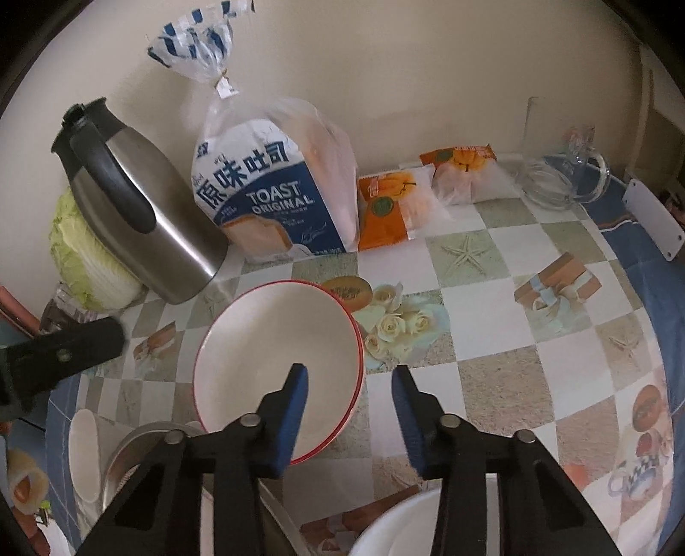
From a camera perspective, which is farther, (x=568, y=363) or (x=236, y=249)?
(x=236, y=249)

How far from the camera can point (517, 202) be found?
234 millimetres

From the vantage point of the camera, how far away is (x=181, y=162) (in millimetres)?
277

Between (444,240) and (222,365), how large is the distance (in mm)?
214

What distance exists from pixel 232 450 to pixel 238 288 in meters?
0.227

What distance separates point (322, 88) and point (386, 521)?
0.378 m

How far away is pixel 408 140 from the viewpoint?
28.9 cm

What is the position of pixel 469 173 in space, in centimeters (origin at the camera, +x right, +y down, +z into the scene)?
(12.4, -13.1, 22.3)

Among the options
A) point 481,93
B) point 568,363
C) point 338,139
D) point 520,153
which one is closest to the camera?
point 568,363

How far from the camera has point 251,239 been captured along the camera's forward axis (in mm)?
232

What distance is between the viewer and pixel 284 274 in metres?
0.256

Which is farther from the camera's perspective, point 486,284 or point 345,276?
point 345,276

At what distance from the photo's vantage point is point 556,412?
12.8 centimetres

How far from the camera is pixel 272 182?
17.7cm

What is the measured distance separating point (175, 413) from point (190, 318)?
0.358 ft

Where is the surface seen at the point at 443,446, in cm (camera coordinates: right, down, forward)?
(3.0, 4.5, 6.9)

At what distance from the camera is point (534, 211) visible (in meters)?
0.222
